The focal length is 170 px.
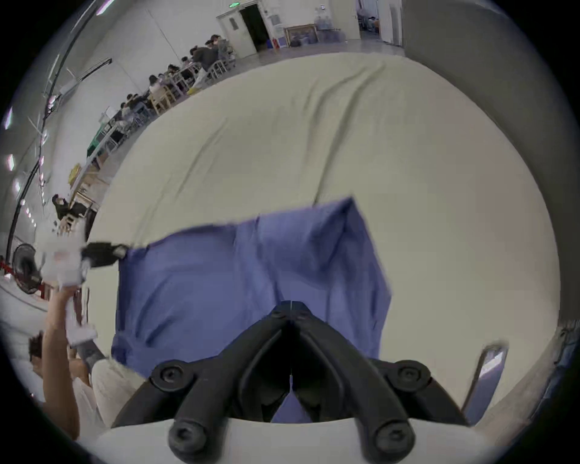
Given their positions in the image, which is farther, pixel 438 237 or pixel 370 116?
pixel 370 116

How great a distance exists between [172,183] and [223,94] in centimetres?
54.7

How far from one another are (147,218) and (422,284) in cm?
57.5

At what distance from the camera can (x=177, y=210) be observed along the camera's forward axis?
0.32 m

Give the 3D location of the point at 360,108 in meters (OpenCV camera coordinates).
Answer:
(0.165, -0.290, 0.318)

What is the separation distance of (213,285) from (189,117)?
749mm

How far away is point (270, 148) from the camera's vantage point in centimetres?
32.0

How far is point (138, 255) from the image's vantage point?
1.015ft

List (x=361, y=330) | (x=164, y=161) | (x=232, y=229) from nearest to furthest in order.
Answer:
(x=361, y=330)
(x=232, y=229)
(x=164, y=161)

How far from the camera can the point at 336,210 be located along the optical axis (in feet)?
0.71

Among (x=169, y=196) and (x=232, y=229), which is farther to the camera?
(x=169, y=196)

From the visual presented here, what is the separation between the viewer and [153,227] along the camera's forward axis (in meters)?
0.33

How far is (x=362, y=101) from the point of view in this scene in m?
0.33

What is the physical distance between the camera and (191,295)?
237 millimetres

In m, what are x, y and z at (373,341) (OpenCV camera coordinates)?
(0.096, 0.126, 0.158)

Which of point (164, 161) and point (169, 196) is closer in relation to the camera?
point (169, 196)

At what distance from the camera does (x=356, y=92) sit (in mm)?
355

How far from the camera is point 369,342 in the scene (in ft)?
0.52

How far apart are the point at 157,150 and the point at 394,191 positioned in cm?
82.0

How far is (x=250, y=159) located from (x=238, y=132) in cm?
13.1

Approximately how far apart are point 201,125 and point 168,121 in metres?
0.52

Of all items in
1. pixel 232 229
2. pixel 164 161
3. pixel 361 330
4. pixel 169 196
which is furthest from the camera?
pixel 164 161

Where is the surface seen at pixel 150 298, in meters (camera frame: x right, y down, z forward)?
(-0.282, 0.134, 0.256)
